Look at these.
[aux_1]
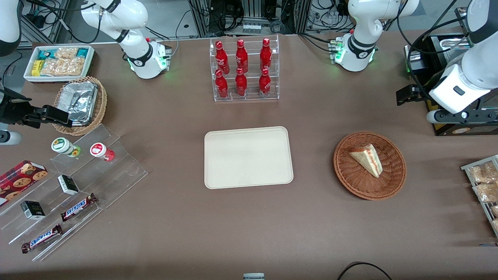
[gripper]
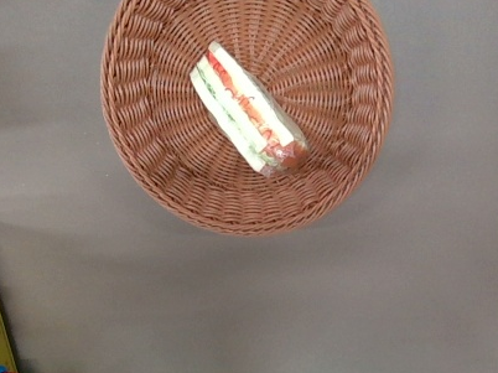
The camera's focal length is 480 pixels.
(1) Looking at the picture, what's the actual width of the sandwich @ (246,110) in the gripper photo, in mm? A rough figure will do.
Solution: 53 mm.
